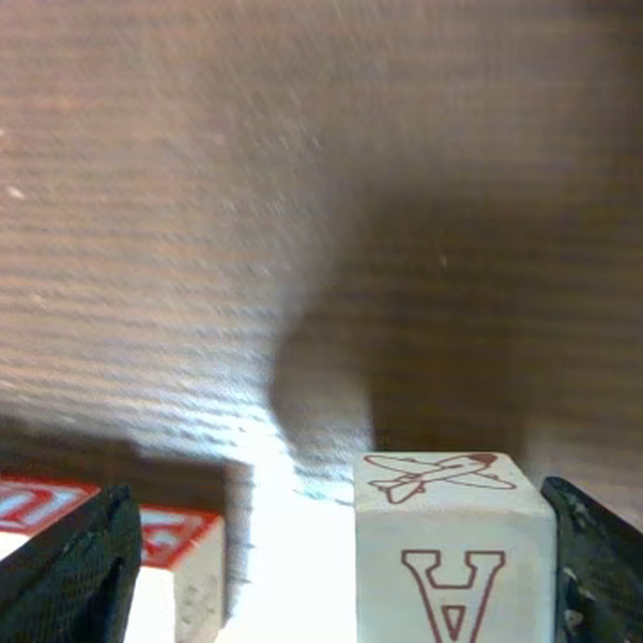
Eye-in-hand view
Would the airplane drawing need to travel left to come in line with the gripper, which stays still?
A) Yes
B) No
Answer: A)
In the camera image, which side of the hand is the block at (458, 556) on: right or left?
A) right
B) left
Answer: A)
